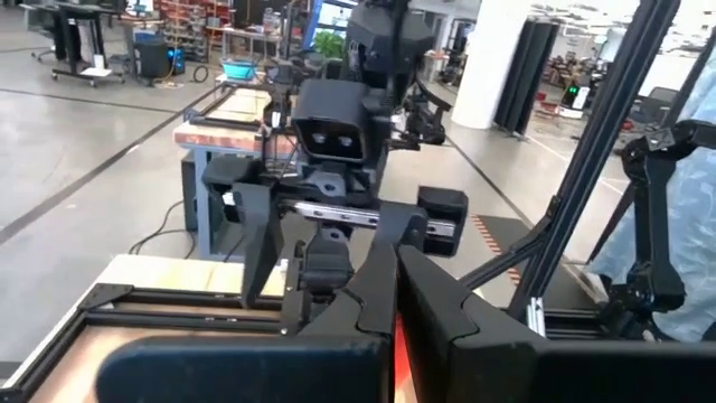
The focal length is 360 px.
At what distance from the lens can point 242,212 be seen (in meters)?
0.246

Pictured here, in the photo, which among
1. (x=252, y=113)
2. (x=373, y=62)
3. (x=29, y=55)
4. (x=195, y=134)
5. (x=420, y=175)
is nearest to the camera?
(x=373, y=62)

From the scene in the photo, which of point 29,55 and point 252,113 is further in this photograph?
point 29,55

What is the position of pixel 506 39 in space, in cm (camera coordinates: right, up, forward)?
(197.6, 223.0, 486.9)

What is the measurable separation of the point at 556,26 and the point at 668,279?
5.277m

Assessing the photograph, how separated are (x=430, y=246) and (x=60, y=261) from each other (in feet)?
7.691

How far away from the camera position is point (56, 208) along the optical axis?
2.322m

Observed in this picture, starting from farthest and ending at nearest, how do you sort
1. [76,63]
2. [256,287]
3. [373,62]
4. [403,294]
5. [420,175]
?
[76,63] > [420,175] > [373,62] > [256,287] > [403,294]

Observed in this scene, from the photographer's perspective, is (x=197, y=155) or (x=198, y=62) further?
(x=198, y=62)

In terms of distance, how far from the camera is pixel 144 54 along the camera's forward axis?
491.2 cm

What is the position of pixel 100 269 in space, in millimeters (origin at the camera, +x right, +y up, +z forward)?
(-1380, -343, 1903)

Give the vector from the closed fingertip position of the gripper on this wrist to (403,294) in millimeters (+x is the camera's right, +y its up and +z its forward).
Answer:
(0, -3, -21)

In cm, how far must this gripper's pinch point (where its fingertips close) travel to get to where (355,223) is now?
15.3

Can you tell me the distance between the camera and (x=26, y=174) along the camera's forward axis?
103.60 inches

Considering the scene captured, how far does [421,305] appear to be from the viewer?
0.247 ft

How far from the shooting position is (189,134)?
145.1cm

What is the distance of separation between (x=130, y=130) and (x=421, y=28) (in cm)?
420.6

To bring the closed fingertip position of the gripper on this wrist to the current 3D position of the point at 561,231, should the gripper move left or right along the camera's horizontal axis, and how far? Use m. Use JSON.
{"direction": "right", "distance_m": 0.303}

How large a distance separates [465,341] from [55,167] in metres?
3.629

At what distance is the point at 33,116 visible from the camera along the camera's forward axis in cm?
357.1

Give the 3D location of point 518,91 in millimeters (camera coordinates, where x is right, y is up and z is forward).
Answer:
(2311, 1653, 5261)

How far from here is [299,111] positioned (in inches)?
8.85

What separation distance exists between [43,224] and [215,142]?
1541mm

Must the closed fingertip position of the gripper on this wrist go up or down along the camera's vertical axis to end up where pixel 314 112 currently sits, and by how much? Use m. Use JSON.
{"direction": "up", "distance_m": 0.075}

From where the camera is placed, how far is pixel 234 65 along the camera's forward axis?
1901 mm

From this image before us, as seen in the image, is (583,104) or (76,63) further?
(583,104)

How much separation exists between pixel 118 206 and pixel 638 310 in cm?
283.0
